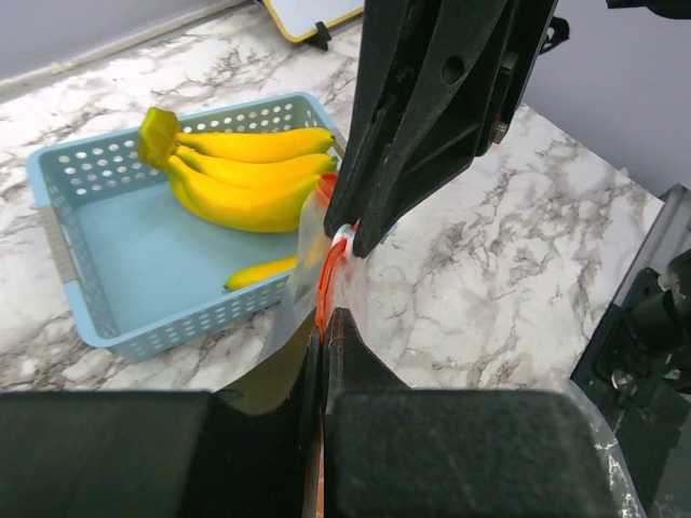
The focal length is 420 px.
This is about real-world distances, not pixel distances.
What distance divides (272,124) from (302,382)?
1.529 feet

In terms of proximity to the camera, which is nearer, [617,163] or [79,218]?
[79,218]

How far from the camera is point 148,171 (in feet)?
1.519

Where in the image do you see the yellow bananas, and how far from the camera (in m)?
[243, 178], 0.432 m

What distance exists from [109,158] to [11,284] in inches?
6.03

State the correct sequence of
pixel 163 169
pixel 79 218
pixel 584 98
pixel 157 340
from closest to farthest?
pixel 157 340, pixel 163 169, pixel 79 218, pixel 584 98

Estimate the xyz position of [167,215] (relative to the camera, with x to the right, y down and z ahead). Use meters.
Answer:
(-0.201, -0.055, 0.467)

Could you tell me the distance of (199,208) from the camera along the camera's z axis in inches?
17.04

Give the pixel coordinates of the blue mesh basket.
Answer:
(76,270)

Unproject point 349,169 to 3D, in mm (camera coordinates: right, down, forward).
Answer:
(0, -39, 172)

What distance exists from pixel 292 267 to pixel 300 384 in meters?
0.353

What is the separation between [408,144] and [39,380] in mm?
391

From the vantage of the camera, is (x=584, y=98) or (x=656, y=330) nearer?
(x=656, y=330)

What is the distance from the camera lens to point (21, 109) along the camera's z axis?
1.645 feet

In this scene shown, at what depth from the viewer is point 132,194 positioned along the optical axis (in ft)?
1.543

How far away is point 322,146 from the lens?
1.326 feet

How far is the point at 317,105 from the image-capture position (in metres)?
0.484

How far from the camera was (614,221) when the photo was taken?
618 mm

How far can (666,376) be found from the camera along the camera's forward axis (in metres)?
0.506
